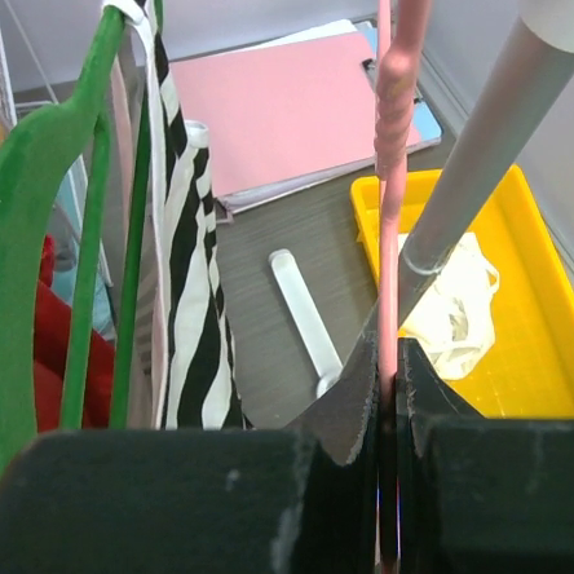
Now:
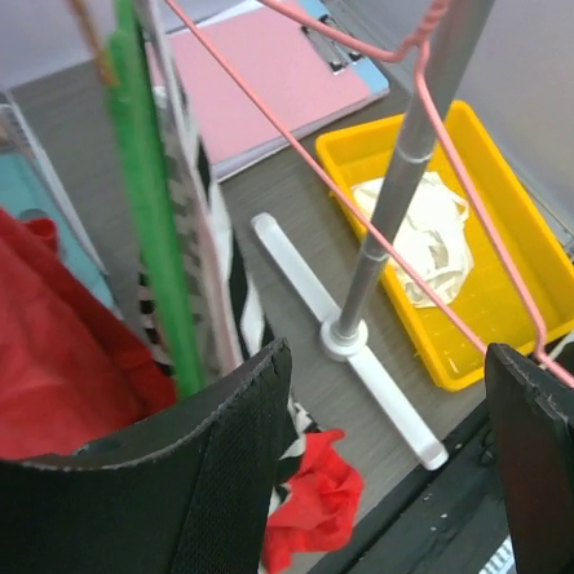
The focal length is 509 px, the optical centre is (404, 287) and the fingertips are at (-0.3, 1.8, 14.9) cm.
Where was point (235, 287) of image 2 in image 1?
[197, 368]
